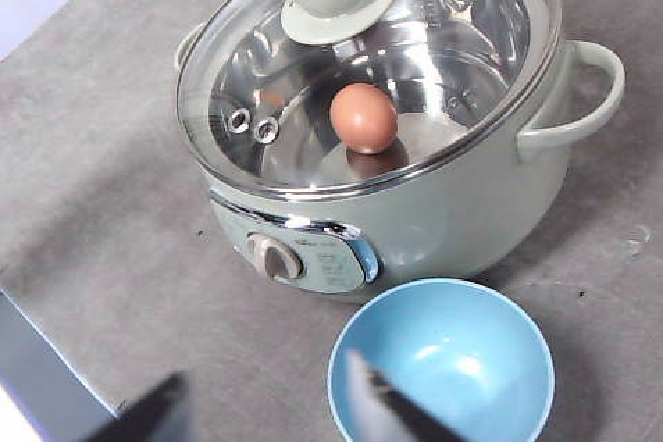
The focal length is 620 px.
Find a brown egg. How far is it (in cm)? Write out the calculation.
Pixel: (363, 110)
Endpoints: (338, 92), (390, 144)
Size in pixels = sqrt((390 - 338)^2 + (144 - 92)^2) = 74 px
Physical size: about 5.1 cm
Depth = focal length * physical size / size in pixels = 620 * 5.1 / 74 = 42.7 cm
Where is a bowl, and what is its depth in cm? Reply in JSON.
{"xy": [449, 341], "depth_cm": 38.7}
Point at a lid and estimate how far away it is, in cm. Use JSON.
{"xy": [442, 20], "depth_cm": 43.4}
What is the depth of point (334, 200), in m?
0.33
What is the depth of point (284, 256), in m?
0.37
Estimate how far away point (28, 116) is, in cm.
72.7
